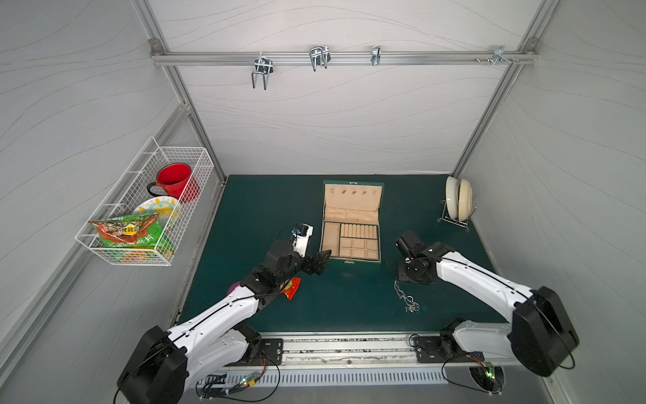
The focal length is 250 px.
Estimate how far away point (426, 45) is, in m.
0.810
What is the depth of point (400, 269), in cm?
77.9
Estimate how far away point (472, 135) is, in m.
1.084
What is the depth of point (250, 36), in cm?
79.4
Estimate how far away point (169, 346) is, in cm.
43.6
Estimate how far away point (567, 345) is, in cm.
42.9
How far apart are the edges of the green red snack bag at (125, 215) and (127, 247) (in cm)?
7.2
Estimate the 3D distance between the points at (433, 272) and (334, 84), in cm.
72.7
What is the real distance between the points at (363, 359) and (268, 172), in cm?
89.6
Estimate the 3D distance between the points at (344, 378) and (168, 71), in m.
1.130
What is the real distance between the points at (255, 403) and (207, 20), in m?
1.136
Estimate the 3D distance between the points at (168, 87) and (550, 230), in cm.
134.2
